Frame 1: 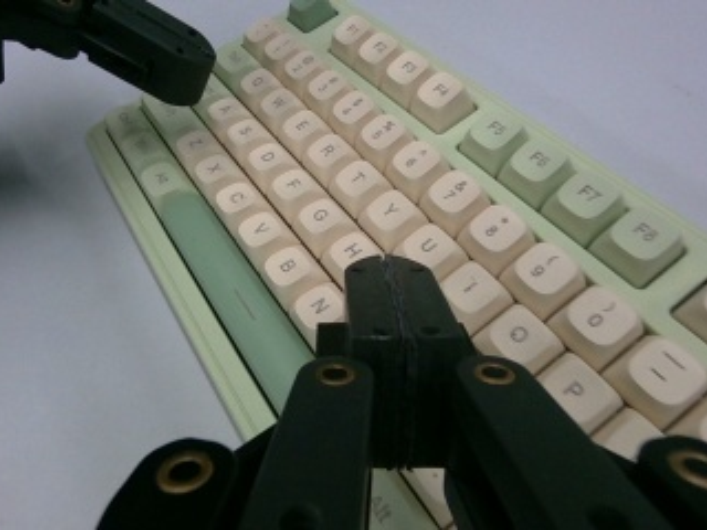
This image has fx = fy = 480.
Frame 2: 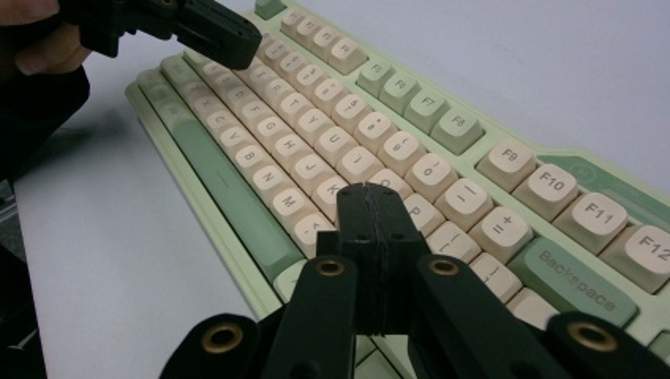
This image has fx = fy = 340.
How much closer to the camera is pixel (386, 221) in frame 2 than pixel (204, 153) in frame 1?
109 mm
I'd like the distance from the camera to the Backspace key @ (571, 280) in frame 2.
118 mm
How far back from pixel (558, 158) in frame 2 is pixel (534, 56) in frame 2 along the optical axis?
73 mm
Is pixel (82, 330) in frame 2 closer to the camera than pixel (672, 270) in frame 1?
No
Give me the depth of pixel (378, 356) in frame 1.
75 mm
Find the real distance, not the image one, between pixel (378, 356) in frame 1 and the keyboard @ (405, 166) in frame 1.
107 mm
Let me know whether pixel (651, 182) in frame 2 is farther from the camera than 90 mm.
Yes
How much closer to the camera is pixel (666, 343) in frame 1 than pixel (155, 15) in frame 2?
36 mm
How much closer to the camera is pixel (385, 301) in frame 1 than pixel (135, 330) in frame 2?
75 mm
